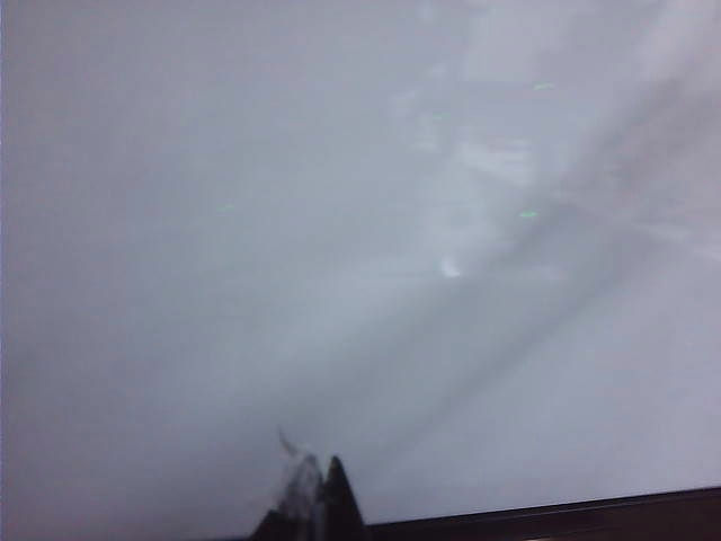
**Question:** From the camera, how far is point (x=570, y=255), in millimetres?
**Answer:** approx. 445 millimetres

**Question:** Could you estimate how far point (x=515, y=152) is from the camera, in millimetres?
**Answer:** approx. 399 millimetres

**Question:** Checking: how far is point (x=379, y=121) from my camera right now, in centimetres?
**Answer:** approx. 37.5 centimetres

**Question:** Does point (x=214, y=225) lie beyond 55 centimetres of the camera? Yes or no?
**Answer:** no

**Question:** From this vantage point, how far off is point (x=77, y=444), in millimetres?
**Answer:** approx. 427 millimetres

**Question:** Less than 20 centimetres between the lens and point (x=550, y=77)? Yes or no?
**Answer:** no

